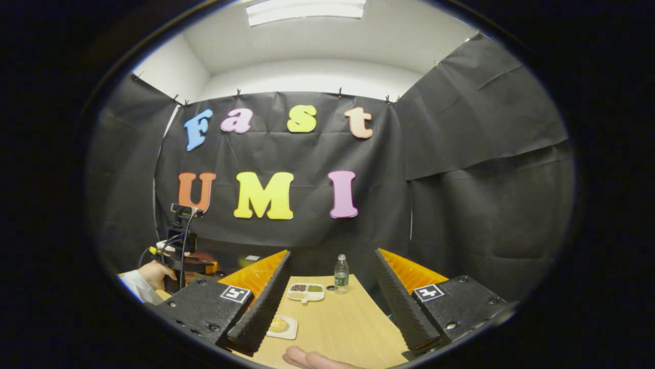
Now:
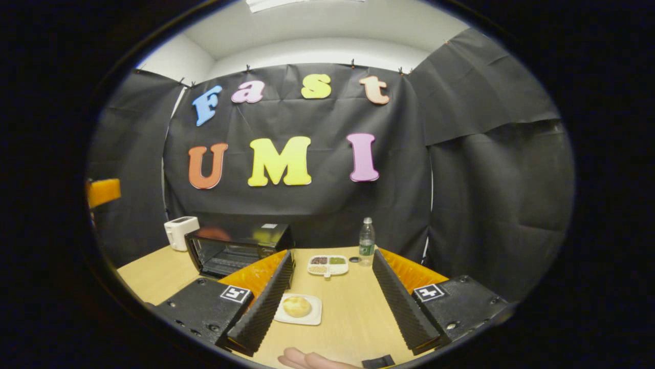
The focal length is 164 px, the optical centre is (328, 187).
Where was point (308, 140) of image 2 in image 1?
[291, 176]
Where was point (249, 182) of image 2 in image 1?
[235, 214]
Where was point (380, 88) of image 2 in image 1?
[365, 120]
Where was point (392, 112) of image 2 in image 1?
[375, 146]
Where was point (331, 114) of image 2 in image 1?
[315, 149]
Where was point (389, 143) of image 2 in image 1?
[370, 178]
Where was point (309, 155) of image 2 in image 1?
[291, 191]
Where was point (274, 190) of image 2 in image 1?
[258, 223]
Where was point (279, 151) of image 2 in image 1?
[264, 186]
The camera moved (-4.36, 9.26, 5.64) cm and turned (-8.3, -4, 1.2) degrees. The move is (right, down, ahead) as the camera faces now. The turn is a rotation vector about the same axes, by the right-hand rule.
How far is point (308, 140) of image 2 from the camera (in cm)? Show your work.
In image 1: (291, 176)
Lens distortion: too large to triangulate
Estimated depth ≈ 90.2 cm
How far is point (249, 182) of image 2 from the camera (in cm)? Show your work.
In image 1: (235, 214)
Lens distortion: too large to triangulate
Estimated depth ≈ 85.5 cm
